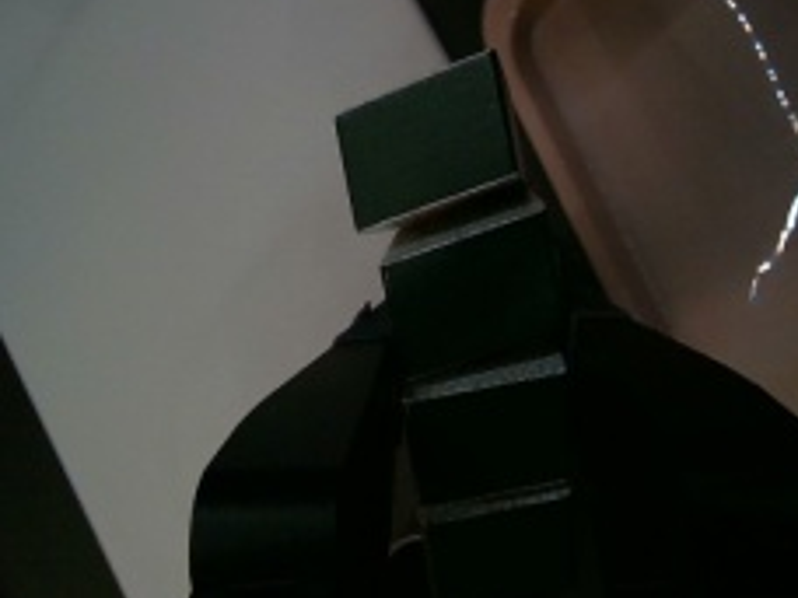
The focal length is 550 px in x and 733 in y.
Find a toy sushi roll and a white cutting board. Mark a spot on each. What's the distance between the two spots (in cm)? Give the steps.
Toy sushi roll: pixel (439, 148), depth ≈ 11.2 cm
White cutting board: pixel (159, 120), depth ≈ 27.1 cm
Offset in the image plane ≈ 14.7 cm
Depth offset = 27.1 - 11.2 = 15.9 cm
Distance = √(offset in the image plane² + depth offset²) = √(14.7² + 15.9²) = 21.7 cm
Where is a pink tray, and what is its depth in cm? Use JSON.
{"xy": [698, 120], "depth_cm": 19.8}
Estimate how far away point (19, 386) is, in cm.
31.4
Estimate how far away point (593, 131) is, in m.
0.210
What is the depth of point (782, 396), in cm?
19.7
